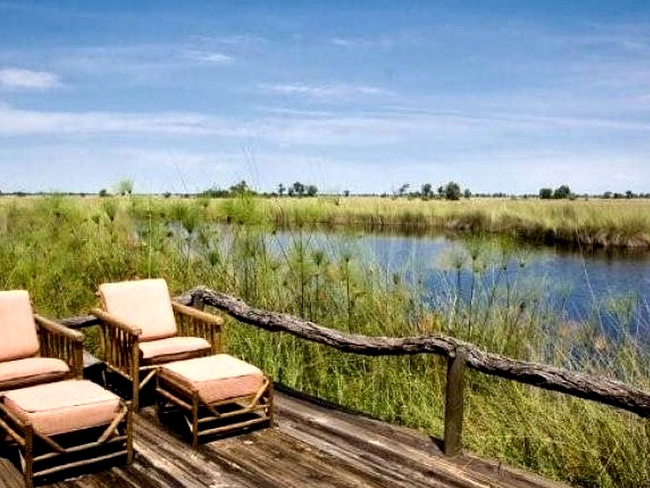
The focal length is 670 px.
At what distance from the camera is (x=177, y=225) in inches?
318

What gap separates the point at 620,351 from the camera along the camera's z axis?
5196mm

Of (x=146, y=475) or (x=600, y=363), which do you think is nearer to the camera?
(x=146, y=475)

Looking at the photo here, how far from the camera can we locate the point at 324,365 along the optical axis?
5.77 m

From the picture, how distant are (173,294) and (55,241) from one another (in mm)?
2309

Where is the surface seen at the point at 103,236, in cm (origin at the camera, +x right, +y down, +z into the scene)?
(-275, -9, 837)

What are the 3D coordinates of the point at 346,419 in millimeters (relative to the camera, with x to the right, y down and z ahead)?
(145, 1167, 4488)

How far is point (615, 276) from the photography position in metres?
12.7

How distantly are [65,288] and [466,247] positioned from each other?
4235 mm

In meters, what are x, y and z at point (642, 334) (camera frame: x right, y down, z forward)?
(3.51, 1.01, 7.46)

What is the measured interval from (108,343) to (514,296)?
3667 mm

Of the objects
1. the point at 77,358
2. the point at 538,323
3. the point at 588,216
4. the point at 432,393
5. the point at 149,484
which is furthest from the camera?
the point at 588,216

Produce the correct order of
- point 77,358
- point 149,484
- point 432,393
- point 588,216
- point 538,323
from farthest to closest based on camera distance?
point 588,216 → point 538,323 → point 432,393 → point 77,358 → point 149,484

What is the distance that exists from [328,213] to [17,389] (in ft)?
12.7

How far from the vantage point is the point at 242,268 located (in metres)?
7.00

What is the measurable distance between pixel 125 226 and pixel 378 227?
17.4m

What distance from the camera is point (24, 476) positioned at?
3328mm

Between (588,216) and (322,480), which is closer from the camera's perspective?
(322,480)

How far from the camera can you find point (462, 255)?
6108mm

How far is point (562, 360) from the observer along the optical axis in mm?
5654

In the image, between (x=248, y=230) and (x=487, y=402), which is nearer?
(x=487, y=402)

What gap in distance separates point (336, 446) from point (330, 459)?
0.19m

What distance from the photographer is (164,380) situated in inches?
172
